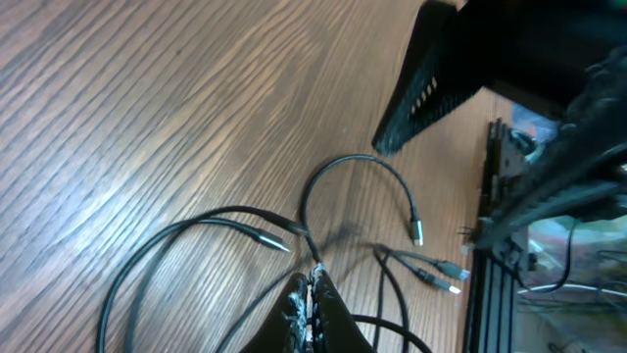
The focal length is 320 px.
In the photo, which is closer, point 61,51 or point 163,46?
point 61,51

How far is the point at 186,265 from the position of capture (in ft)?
0.744

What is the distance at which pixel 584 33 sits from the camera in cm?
11.4

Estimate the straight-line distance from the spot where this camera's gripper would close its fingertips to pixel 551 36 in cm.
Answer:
13.4

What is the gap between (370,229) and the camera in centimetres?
32.4

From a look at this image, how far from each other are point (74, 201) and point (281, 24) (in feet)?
0.860

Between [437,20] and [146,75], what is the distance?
0.720 feet

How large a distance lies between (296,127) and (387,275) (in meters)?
0.172

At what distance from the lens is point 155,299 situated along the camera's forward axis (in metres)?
0.210

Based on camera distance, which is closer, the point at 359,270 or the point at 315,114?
the point at 359,270

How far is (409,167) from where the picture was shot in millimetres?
384

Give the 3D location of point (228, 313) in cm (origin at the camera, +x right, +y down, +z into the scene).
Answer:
(-6.3, 9.9, 23.1)

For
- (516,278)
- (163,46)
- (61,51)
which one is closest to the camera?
(61,51)

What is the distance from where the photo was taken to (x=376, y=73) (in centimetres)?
40.9

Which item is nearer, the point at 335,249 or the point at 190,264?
the point at 190,264

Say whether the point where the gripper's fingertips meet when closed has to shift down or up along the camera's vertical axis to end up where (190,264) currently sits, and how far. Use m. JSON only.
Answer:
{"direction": "down", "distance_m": 0.029}

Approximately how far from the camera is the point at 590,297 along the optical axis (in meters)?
1.092

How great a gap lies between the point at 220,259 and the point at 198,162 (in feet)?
0.257

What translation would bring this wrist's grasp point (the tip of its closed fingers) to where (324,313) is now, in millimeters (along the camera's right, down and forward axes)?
(3, -4, -27)

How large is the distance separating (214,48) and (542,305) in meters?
1.421

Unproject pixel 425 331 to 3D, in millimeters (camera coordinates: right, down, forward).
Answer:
(112, 156, 319)

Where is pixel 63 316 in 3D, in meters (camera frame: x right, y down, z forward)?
(-0.147, 0.082, 0.185)

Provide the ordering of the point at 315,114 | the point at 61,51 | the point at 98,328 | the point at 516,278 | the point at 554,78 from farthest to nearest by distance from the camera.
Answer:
the point at 516,278 > the point at 315,114 > the point at 61,51 > the point at 98,328 > the point at 554,78

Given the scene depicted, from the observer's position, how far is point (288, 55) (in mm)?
339

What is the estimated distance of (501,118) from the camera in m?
0.552

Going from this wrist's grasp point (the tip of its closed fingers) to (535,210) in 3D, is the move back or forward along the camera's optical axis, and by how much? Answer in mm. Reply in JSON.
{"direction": "forward", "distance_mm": 30}

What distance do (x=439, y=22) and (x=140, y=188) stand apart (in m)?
0.215
